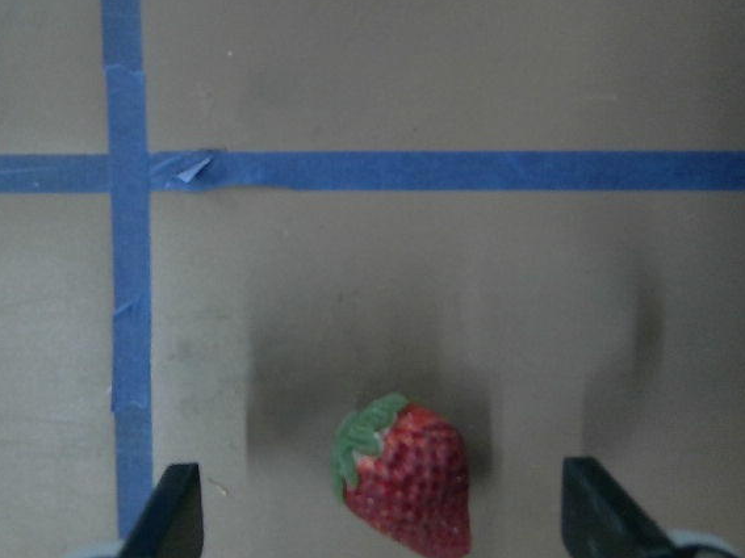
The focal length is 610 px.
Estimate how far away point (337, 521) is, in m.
0.163
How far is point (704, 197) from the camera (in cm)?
15.4
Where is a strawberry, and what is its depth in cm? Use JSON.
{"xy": [401, 474], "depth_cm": 13.4}
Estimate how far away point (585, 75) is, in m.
0.153
